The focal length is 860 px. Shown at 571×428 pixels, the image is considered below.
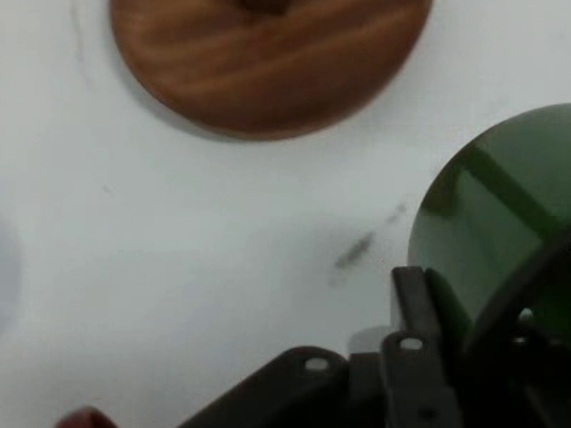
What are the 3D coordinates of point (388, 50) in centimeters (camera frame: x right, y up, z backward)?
(4.6, 7.3, -38.8)

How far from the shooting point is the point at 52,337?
1.217 ft

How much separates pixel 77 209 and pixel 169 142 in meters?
0.050

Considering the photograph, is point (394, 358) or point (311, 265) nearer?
point (394, 358)

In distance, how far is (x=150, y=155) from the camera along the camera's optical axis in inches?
15.40

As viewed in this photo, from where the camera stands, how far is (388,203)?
14.87 inches

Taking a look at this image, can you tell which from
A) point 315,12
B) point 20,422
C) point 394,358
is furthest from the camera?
point 315,12

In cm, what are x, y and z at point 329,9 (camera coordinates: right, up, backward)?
(2.0, 9.4, -39.5)

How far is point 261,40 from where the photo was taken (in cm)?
39.3

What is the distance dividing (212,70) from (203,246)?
80 mm

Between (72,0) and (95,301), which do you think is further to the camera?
(72,0)

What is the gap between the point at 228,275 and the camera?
373mm

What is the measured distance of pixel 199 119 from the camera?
1.254 feet

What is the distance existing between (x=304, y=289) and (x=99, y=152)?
0.370 ft

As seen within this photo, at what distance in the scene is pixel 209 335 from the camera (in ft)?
1.203

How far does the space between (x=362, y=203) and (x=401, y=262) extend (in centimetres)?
3.1

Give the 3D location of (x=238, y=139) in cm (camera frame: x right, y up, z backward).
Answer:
(-2.1, 3.4, -39.0)

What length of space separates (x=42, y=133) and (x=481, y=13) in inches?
8.23

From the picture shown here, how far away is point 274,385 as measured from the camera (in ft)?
0.456

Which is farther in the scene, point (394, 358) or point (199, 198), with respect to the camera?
point (199, 198)

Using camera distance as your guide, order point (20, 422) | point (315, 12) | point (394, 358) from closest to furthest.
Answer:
point (394, 358), point (20, 422), point (315, 12)

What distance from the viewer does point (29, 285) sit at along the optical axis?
1.238ft
